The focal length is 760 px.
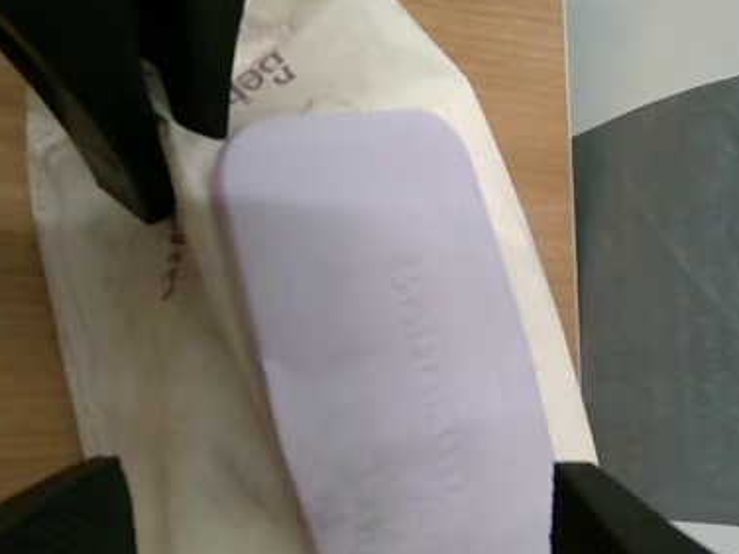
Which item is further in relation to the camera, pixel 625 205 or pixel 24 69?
pixel 625 205

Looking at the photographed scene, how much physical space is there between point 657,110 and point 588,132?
3.1 cm

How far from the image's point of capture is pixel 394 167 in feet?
0.50

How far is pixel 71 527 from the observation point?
101 millimetres

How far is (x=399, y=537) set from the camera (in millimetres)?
150

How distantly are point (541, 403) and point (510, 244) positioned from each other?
0.04 meters

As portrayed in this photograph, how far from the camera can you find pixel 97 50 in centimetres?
12.1

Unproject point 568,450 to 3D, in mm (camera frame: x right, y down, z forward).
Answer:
(50, 43, 186)

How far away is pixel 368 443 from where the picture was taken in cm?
14.7

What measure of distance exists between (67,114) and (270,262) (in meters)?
0.04

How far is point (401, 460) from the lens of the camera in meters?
0.15

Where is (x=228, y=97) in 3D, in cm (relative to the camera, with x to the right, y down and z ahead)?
(-2.7, -3.5, 15.0)

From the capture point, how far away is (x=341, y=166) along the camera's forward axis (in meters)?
0.15

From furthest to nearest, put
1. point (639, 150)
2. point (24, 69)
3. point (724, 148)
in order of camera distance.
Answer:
1. point (639, 150)
2. point (724, 148)
3. point (24, 69)

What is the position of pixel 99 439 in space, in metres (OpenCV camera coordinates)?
(-0.063, 0.038, 0.182)

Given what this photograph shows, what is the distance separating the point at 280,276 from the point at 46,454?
8.7 cm

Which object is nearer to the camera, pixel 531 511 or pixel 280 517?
pixel 280 517

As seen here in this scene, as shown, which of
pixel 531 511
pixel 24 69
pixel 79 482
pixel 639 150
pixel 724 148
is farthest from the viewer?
pixel 639 150

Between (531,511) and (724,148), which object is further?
(724,148)

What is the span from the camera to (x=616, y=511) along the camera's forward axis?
0.09 m

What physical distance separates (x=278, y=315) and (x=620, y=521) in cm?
7.3

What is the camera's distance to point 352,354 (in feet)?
0.48

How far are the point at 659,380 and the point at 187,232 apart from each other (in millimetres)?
195
